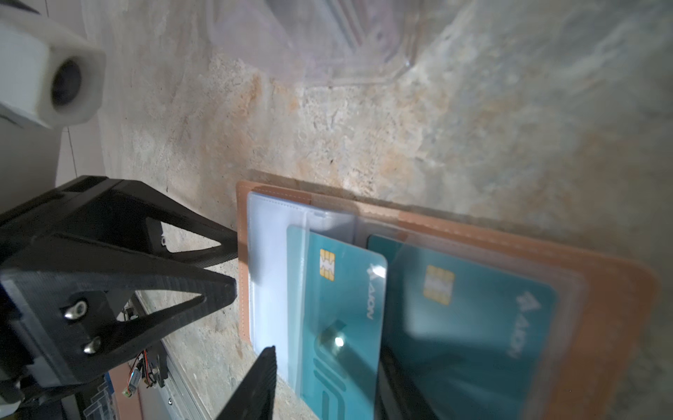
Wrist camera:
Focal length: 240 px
Query: Looking at this wrist-camera photo, should the end effector go up or down to be pointed right at the teal credit card seen at x=342, y=309?
Result: Head up to aim at the teal credit card seen at x=342, y=309.
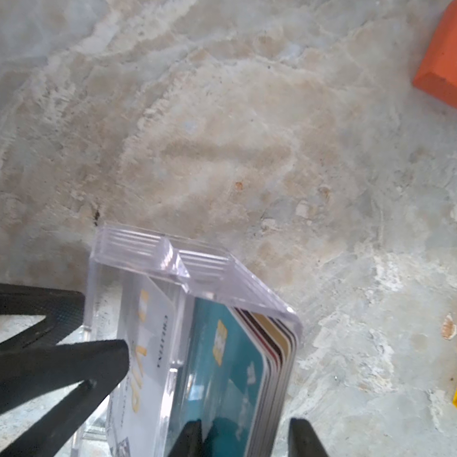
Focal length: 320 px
Query: Looking at this wrist-camera photo, should the end effector go up or down to be pointed right at the teal card seen at x=236, y=379?
Result: Head up to aim at the teal card seen at x=236, y=379.
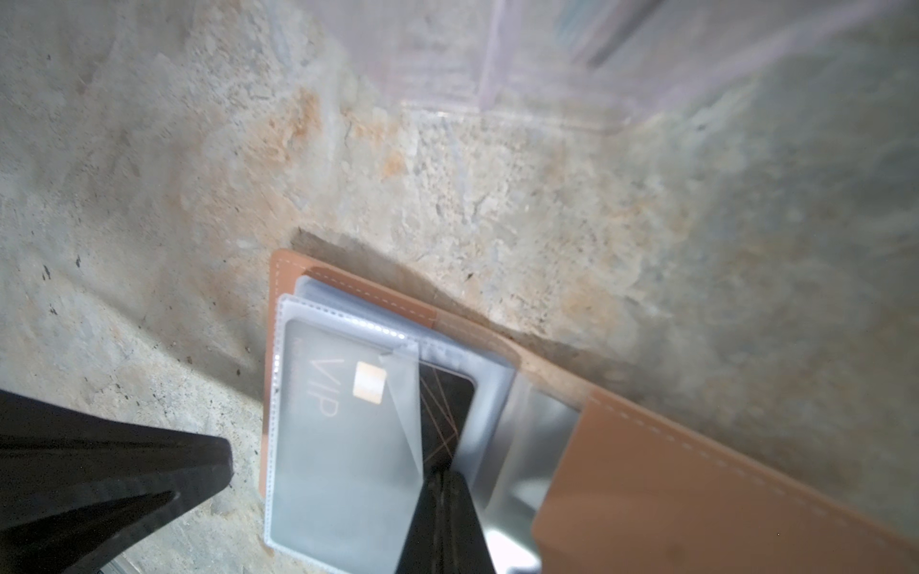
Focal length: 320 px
Query: Looking at this wrist-camera photo, should the end effector go up or down to be pointed right at the black credit card seen at x=443, y=397?
Result: Head up to aim at the black credit card seen at x=443, y=397.
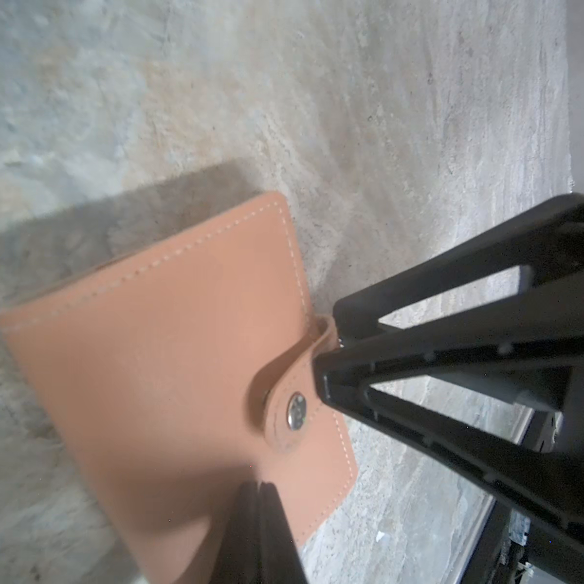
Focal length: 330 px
Query: Looking at this wrist-camera photo, should the end effector go up or down to be pointed right at the card holder seen at x=176, y=364?
Result: Head up to aim at the card holder seen at x=176, y=364.
